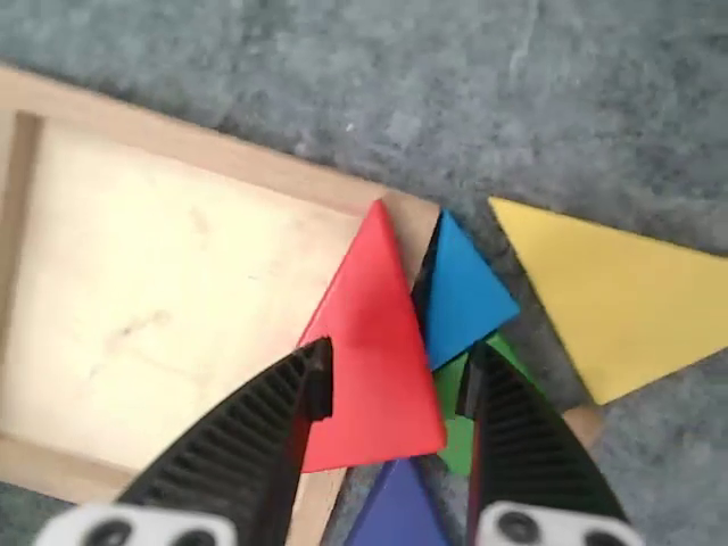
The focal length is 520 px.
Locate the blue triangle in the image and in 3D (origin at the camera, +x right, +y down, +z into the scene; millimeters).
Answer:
[462, 289], at (29, 6, 143)

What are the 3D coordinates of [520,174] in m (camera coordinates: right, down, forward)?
(0.046, -0.026, 0.146)

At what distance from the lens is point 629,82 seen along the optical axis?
140mm

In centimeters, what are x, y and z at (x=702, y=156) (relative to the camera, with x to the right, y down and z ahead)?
(9.5, -3.1, 14.3)

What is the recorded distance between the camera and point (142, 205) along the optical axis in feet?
0.49

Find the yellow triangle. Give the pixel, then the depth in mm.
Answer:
(614, 302), 145 mm

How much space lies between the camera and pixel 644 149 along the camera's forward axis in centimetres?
14.3

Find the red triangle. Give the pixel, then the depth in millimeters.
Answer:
(364, 308), 138 millimeters

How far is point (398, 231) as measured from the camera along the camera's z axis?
14.2 centimetres

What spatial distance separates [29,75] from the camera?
13.8cm

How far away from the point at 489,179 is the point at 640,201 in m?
0.04

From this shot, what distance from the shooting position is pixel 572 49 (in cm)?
13.8

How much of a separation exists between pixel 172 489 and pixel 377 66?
0.11 metres

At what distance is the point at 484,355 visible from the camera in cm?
11.7

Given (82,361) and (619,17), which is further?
(82,361)

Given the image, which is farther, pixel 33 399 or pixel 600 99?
pixel 33 399

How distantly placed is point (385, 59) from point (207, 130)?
52 millimetres

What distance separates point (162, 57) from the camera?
0.14 metres

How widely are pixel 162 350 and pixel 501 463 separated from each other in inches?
4.45
